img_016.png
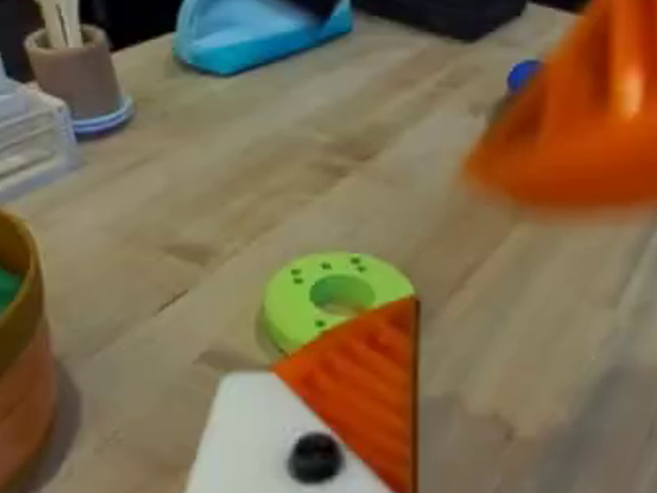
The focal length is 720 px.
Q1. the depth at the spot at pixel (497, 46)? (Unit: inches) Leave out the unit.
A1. 32.4

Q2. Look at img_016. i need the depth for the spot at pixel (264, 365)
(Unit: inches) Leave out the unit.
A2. 15.5

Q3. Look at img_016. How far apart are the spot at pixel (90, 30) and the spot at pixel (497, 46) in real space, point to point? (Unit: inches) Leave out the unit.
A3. 17.5

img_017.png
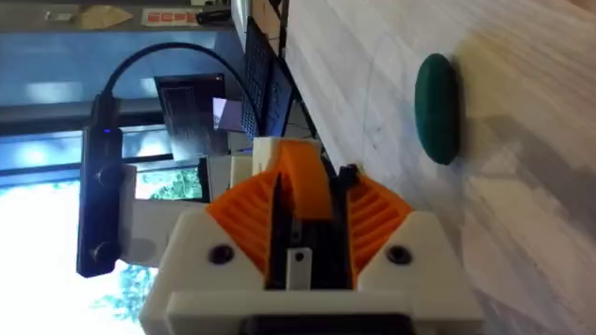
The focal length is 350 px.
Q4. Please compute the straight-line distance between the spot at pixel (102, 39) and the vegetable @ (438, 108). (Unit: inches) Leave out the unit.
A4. 111.9

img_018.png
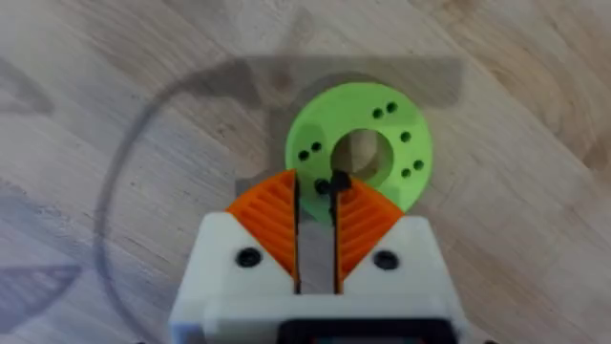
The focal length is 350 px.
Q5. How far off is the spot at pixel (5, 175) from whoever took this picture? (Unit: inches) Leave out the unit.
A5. 7.8

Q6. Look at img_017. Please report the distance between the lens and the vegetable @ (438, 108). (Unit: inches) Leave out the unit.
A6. 10.7

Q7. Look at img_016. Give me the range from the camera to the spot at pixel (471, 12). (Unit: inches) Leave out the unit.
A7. 31.6

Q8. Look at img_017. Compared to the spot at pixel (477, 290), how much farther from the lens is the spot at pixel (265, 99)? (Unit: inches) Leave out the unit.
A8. 31.3

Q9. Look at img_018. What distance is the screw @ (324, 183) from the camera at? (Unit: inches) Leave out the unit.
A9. 7.8

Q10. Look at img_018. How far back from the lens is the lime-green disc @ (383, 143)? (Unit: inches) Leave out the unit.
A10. 8.0

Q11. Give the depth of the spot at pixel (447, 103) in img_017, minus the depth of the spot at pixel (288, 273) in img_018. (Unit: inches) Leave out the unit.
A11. 5.4

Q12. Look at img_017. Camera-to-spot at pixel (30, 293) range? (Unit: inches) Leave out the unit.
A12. 112.6

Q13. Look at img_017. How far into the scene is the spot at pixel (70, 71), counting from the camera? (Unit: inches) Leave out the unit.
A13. 102.4

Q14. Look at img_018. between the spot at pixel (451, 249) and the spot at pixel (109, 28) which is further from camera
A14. spot at pixel (451, 249)

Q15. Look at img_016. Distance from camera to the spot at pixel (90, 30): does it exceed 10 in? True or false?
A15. true

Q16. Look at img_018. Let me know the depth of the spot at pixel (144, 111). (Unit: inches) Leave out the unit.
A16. 7.9

